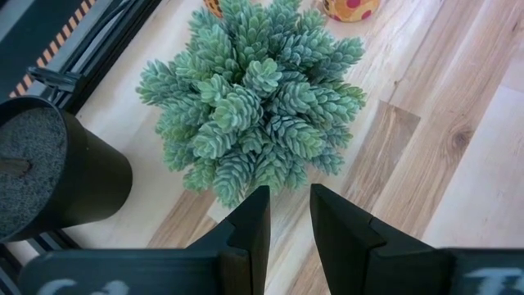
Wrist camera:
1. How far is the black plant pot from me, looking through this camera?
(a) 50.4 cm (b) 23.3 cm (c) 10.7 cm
b
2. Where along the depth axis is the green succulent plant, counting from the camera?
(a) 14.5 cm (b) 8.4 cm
a
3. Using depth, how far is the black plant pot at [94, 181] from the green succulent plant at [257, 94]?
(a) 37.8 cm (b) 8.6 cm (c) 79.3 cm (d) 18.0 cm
d
